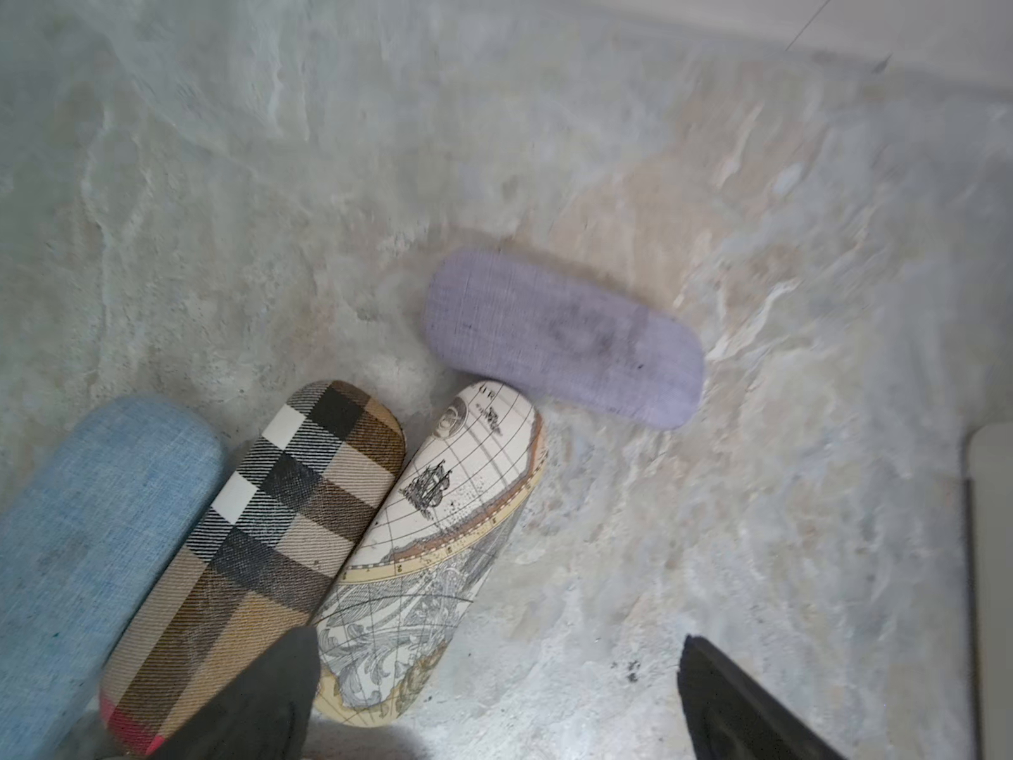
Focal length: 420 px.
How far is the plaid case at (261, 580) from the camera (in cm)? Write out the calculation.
True size ≈ 5.9 cm
Edge pixels: (190, 532), (311, 614)
Apparent size = √((311 − 190)² + (614 − 532)²) = 146 px
Depth = focal length × true size / apparent size = 420 × 5.9 / 146 = 17.0 cm
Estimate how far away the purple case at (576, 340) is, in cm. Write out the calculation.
True size ≈ 15.9 cm
Edge pixels: (427, 294), (703, 380)
Apparent size = √((703 − 427)² + (380 − 294)²) = 289 px
Depth = focal length × true size / apparent size = 420 × 15.9 / 289 = 23.1 cm
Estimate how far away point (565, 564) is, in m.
0.239
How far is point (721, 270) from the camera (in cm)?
28.7
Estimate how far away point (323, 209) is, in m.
0.236
